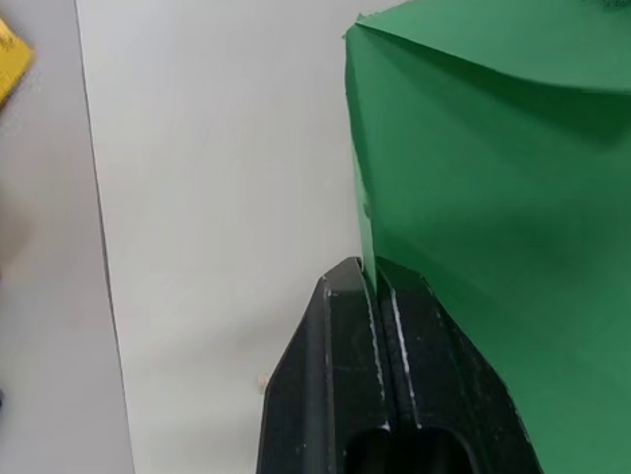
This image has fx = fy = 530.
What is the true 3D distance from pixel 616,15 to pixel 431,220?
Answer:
Around 1.9 in
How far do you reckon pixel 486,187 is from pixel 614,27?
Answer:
Around 1.4 in
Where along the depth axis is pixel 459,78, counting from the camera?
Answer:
Around 4.1 in
